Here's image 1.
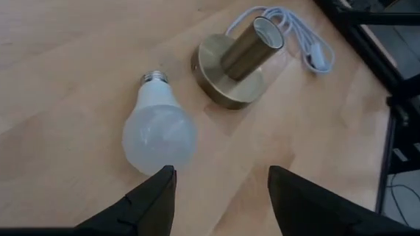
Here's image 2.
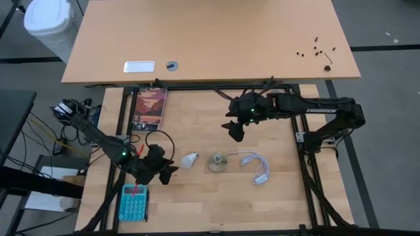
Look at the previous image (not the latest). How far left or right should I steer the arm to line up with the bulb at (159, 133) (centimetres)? 3.8 centimeters to the left
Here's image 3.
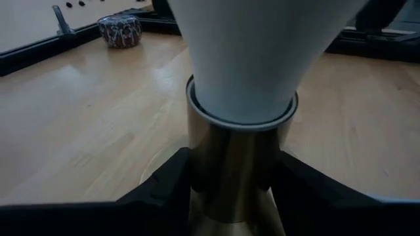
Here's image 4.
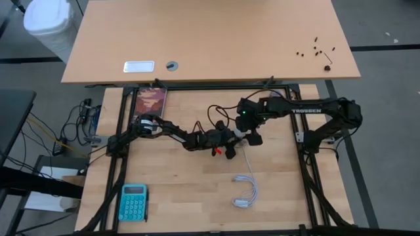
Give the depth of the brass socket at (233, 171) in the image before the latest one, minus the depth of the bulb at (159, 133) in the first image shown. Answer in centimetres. -8.9 centimeters
